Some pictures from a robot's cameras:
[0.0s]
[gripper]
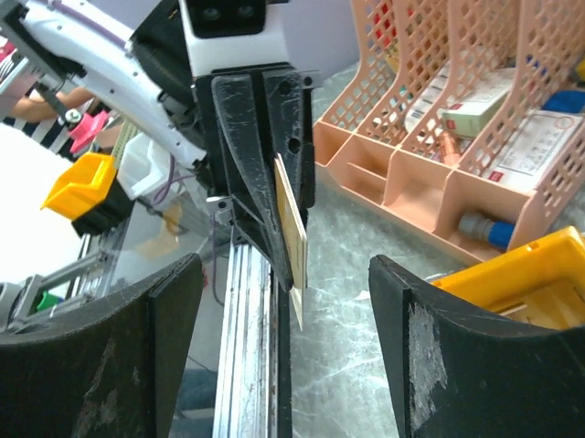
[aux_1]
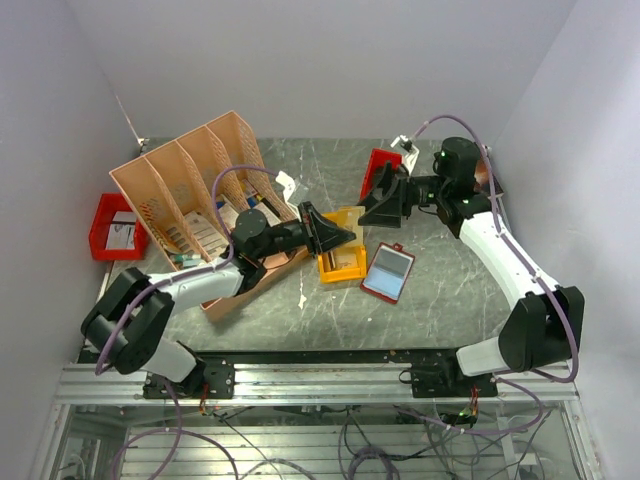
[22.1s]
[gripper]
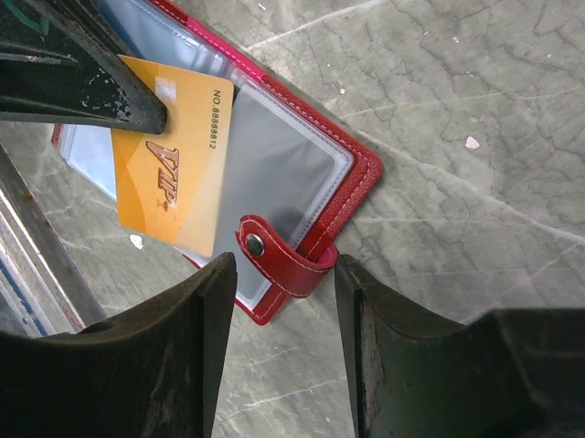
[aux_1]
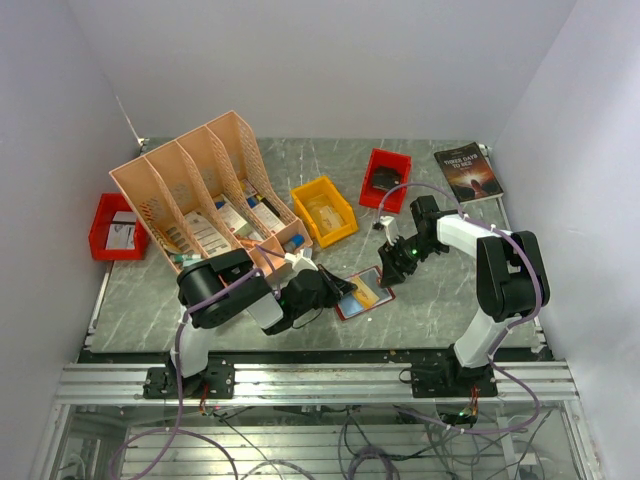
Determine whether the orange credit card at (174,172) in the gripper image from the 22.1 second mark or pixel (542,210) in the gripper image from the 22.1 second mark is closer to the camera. Closer: pixel (542,210) in the gripper image from the 22.1 second mark
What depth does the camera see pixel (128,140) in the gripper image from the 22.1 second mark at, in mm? Its depth is about 158 mm.
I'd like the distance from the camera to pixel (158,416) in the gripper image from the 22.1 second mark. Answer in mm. Roughly 70 mm from the viewpoint.
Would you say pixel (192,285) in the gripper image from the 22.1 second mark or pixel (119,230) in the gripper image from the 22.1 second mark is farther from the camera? Looks like pixel (119,230) in the gripper image from the 22.1 second mark.
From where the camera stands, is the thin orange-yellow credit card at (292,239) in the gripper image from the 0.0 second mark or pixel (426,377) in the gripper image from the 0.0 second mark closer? Pixel (426,377) in the gripper image from the 0.0 second mark is closest.
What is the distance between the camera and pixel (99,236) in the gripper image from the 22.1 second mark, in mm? Depth: 225 mm.
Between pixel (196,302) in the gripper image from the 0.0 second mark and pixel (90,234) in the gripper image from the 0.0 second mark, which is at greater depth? That would be pixel (90,234) in the gripper image from the 0.0 second mark.
